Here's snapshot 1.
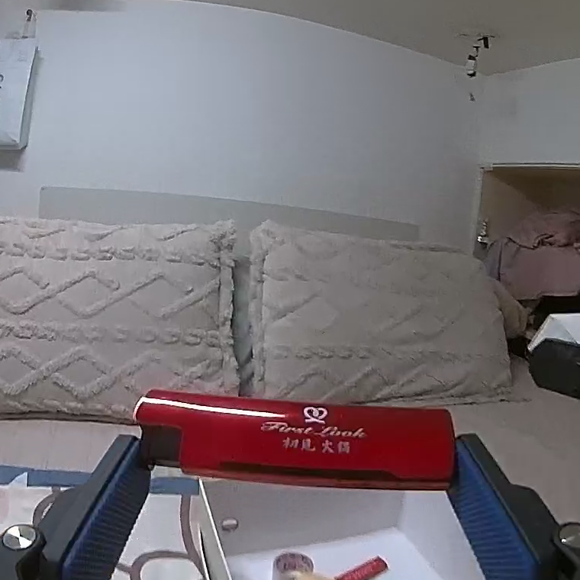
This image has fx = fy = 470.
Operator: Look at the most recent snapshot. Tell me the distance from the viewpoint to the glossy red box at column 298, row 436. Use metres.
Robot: approximately 0.107 m
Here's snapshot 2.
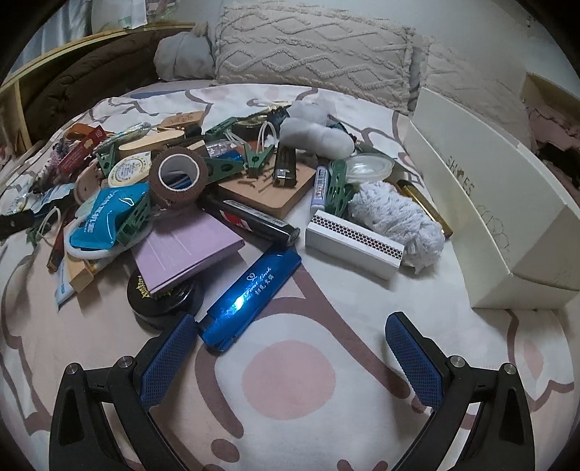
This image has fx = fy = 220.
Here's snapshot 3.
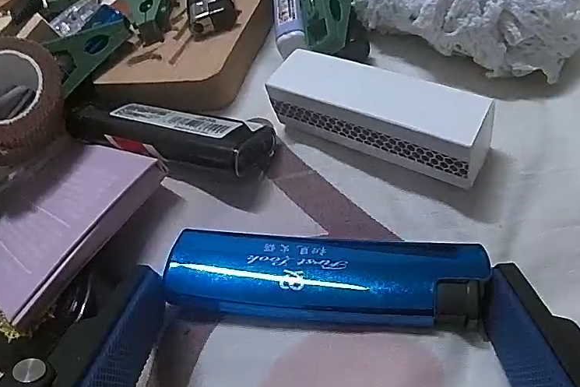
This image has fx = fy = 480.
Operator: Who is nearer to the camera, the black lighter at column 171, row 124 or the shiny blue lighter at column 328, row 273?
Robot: the shiny blue lighter
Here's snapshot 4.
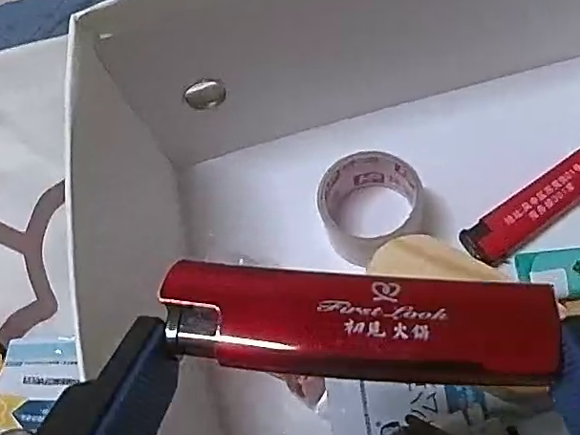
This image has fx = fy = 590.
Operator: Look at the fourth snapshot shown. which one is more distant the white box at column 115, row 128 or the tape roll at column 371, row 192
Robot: the tape roll
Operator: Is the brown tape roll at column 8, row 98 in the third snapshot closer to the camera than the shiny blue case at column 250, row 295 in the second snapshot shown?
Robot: no
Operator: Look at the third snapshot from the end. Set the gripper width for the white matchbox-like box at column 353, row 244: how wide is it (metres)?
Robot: approximately 0.025 m
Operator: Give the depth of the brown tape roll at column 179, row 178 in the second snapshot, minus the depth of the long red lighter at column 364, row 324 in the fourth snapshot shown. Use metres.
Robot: 0.030 m
